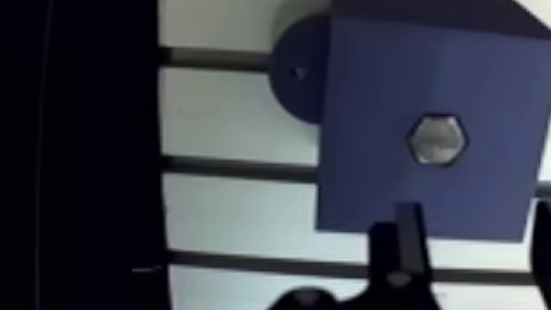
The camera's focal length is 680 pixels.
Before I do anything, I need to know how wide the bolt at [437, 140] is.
Roughly 1.8 centimetres.
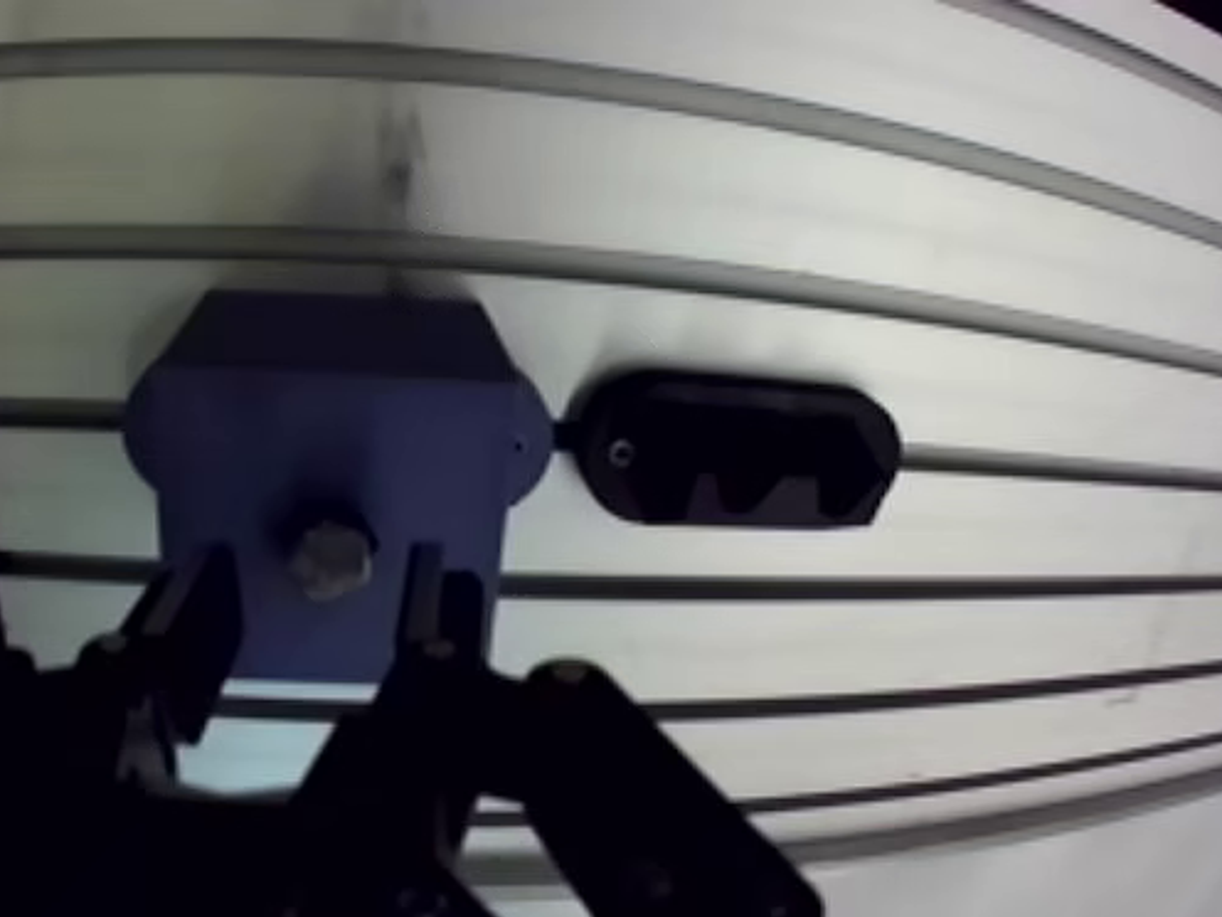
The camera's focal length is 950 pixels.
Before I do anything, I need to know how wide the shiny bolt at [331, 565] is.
Roughly 1.8 centimetres.
